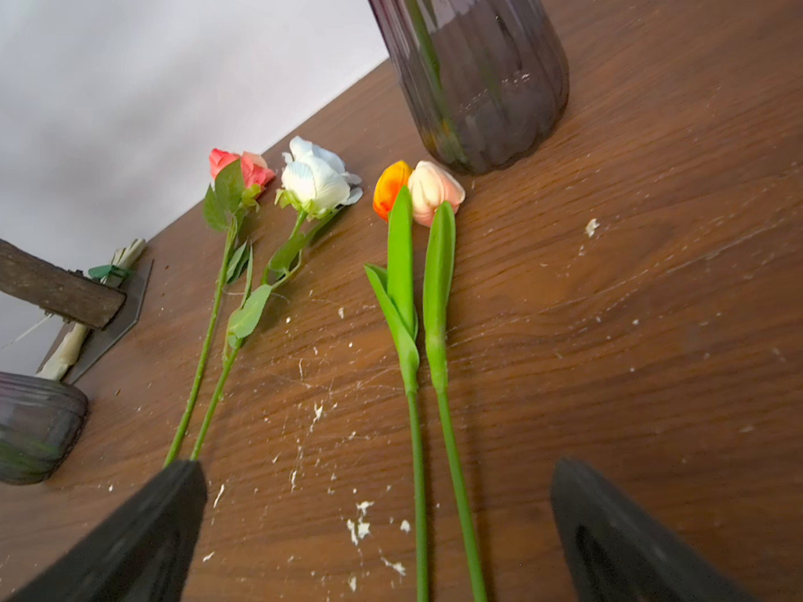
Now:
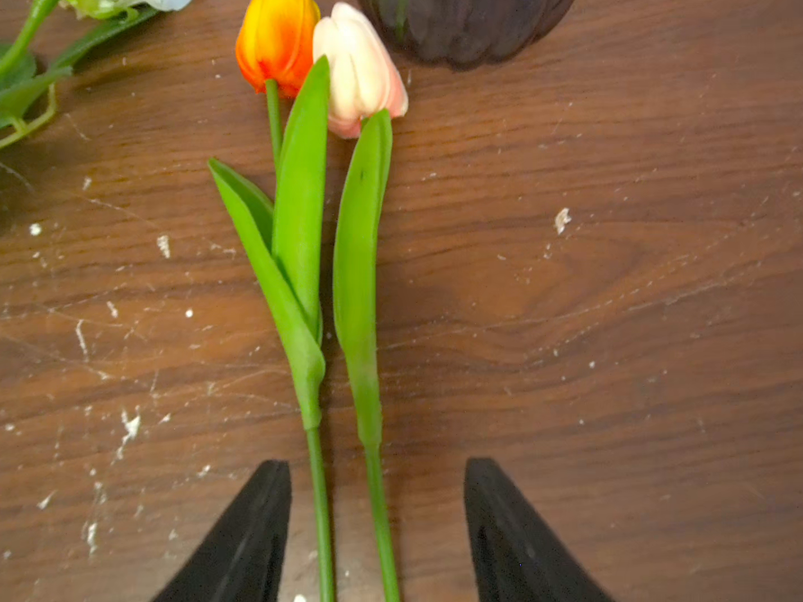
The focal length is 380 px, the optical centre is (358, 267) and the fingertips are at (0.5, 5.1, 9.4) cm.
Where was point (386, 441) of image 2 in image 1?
[464, 405]
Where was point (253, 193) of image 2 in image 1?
[382, 269]
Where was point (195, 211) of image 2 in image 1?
[357, 291]
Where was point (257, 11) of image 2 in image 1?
[380, 183]
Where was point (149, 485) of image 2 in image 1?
[323, 446]
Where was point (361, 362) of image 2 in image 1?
[434, 340]
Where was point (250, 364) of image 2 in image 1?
[380, 367]
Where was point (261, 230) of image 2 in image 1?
[382, 283]
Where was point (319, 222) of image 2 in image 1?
[410, 269]
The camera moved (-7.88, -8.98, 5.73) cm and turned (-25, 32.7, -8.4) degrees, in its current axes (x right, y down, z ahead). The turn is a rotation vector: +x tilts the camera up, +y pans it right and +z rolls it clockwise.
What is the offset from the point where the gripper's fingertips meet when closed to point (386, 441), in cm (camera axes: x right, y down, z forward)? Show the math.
Same point in image 1: (464, 405)
Lens distortion: small
With the camera's turn undone = (464, 405) rotated by (25, -32.7, 8.4) degrees = (230, 228)
Parallax in y = 228 − 441 = -213 px
Pixels from centre = 228 − 267 = -39 px
Depth = (focal length × move down − pixels from centre × move ahead) / parallax = (380 × (-8.98) − (-39) × 5.73) / (-213) = (-3412.4 − (-223.47)) / (-213) = -3188.93 / (-213) = 15.0 cm
Right of the camera ≈ 1.1 cm
Down from the camera ≈ 6.4 cm
Offset = (right, down, depth) − fingertips = (1.1, 6.4, 15.0) − (0.5, 5.1, 9.4) = (0.6, 1.3, 5.6) cm
Between the fingers? no
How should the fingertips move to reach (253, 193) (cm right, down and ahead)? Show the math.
Same point in image 1: (382, 269)
Lens distortion: small
With the camera's turn undone = (382, 269) rotated by (25, -32.7, 8.4) degrees = (147, 59)
Parallax in y = 59 − 193 = -134 px
Pixels from centre = 59 − 267 = -208 px
Depth = (focal length × move down − pixels from centre × move ahead) / parallax = (380 × (-8.98) − (-208) × 5.73) / (-134) = (-3412.4 − (-1191.84)) / (-134) = -2220.56 / (-134) = 16.6 cm
Right of the camera ≈ -4.6 cm
Down from the camera ≈ -3.0 cm
Offset = (right, down, depth) − fingertips = (-4.6, -3.0, 16.6) − (0.5, 5.1, 9.4) = (-5.1, -8.1, 7.2) cm
Between the fingers? no
